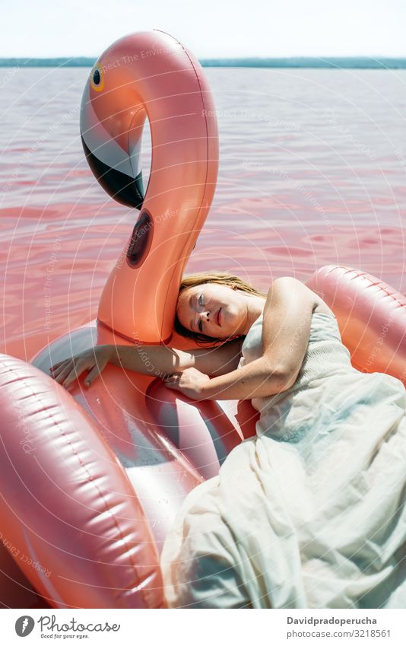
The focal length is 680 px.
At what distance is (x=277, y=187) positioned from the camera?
531 cm

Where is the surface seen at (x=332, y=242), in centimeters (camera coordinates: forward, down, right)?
(396, -47, 75)

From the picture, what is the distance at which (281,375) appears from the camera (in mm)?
1534

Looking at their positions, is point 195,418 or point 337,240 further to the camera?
point 337,240

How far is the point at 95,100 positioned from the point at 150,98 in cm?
21

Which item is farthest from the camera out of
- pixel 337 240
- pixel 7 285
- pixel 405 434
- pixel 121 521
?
pixel 337 240

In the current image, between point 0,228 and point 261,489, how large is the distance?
118 inches

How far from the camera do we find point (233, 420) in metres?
1.74

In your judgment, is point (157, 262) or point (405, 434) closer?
point (405, 434)

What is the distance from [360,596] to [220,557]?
269 millimetres

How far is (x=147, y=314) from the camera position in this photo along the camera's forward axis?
1.83 metres

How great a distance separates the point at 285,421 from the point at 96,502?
1.65ft

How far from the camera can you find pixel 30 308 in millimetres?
2938

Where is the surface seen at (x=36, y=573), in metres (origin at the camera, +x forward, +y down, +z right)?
(1.30, 0.48, -0.32)

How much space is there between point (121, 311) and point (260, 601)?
892 mm

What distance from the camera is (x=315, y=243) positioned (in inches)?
153

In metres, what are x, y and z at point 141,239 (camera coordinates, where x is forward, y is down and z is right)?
(1.82, -0.22, -0.16)

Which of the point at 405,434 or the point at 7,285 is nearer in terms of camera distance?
the point at 405,434

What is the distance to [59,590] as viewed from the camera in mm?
1240

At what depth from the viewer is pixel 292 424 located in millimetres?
1511

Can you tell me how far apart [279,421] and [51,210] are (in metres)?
3.16

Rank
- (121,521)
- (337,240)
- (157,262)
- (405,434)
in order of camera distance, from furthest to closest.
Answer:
(337,240) → (157,262) → (405,434) → (121,521)

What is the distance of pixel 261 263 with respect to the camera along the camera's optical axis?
11.7 ft
